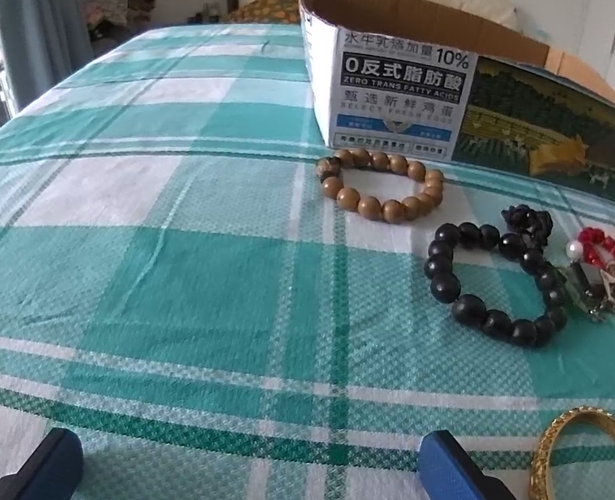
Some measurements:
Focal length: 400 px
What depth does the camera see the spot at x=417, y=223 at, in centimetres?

approximately 19.8 cm

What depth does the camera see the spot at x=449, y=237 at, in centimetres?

approximately 17.9 cm

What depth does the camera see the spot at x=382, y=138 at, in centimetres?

approximately 24.9 cm

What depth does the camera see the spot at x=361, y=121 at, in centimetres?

approximately 24.2 cm

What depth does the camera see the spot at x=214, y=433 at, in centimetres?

approximately 10.5 cm

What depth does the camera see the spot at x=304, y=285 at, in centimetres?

approximately 15.6 cm

